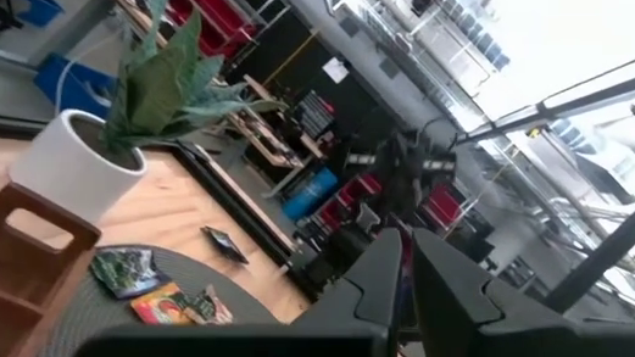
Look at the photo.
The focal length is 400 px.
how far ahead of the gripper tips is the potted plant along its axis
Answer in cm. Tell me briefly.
The potted plant: 25.7 cm.
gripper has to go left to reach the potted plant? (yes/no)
Yes.
